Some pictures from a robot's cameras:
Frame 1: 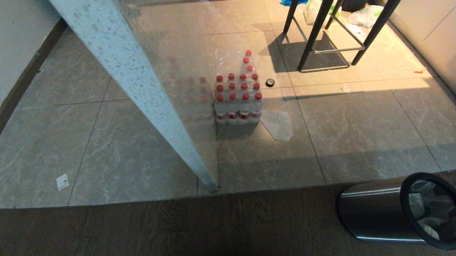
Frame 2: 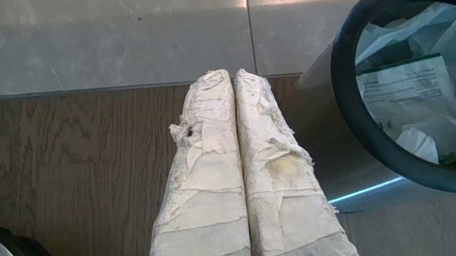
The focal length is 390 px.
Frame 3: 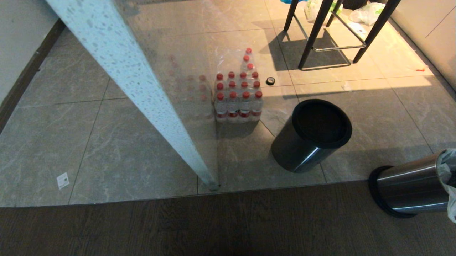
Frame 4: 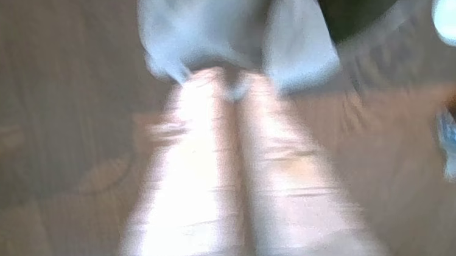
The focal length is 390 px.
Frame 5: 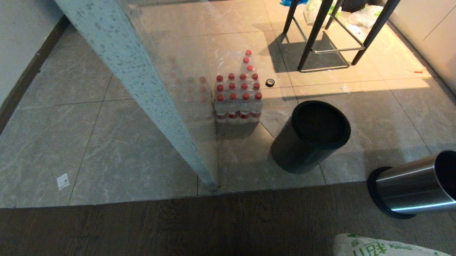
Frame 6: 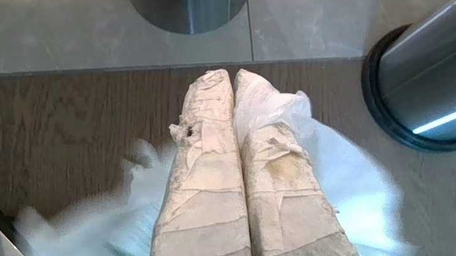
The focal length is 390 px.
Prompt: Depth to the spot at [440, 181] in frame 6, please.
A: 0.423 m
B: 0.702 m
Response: B

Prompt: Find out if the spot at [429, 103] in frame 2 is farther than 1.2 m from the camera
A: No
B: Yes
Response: A

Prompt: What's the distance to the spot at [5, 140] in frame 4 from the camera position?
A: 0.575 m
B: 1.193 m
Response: A

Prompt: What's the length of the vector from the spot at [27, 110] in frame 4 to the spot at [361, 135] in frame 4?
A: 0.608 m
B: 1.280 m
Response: A

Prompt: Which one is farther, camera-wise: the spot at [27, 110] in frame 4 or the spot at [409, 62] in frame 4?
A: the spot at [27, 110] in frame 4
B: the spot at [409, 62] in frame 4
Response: B

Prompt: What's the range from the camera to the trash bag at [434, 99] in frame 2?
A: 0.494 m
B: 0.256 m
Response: A

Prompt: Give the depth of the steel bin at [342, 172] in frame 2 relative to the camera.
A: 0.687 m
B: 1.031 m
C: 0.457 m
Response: C

